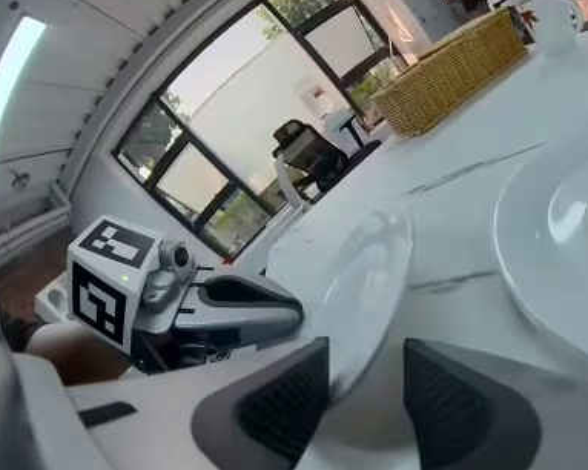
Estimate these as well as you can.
From this vantage point, how far off is the point at (x=510, y=338) (centimeters)? Digits only.

7

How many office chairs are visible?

There is one office chair.

Please estimate how far the point at (x=252, y=72) lies from the point at (x=396, y=103). Measure in centimeters. Digits only.

288

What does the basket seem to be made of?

Woven wicker

Guess how far the wicker basket at (x=455, y=76) is from the lens. Measure in centimeters. Digits only.

26

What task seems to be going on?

Grippers seem to be handling a white plate at a table.

I'd like to know the distance between the point at (x=481, y=168) and the wicker basket at (x=455, y=76). Measure in centimeters. Digits only.

24

